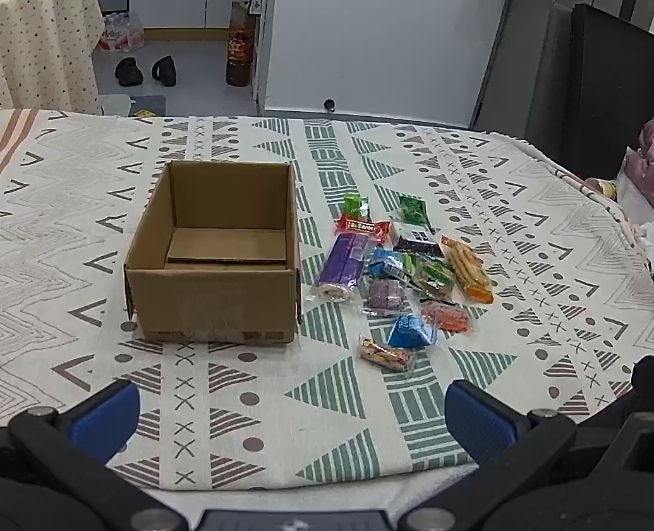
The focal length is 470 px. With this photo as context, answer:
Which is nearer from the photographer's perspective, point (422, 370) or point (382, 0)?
point (422, 370)

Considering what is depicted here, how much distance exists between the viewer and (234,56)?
1.95 meters

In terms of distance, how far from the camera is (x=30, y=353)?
0.39 m

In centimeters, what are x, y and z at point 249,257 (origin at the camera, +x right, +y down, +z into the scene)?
(-8.8, -1.0, 53.6)

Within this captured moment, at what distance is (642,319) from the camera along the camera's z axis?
549 millimetres

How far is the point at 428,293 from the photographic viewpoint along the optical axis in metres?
0.53

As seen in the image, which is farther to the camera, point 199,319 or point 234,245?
point 234,245

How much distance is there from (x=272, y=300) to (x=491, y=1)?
5.692ft

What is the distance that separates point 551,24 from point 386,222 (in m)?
0.67

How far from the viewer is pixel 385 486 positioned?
0.37 metres

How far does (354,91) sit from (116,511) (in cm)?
187.9

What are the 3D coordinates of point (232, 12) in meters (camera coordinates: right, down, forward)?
(-0.493, -1.381, 2.255)

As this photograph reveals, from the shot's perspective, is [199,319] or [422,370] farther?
[422,370]

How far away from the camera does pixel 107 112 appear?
5.639ft

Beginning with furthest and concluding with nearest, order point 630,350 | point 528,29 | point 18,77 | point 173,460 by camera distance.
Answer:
point 528,29
point 18,77
point 630,350
point 173,460

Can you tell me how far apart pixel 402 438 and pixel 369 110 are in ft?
5.44

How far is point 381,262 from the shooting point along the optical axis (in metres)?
0.55

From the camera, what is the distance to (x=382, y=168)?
76.6 cm

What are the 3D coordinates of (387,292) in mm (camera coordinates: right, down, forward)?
(66, 29, 510)

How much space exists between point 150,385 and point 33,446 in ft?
1.15

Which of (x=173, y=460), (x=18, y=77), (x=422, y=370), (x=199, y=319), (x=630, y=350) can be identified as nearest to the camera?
(x=173, y=460)

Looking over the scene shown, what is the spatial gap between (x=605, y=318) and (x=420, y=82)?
58.22 inches

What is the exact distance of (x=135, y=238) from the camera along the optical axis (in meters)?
0.41
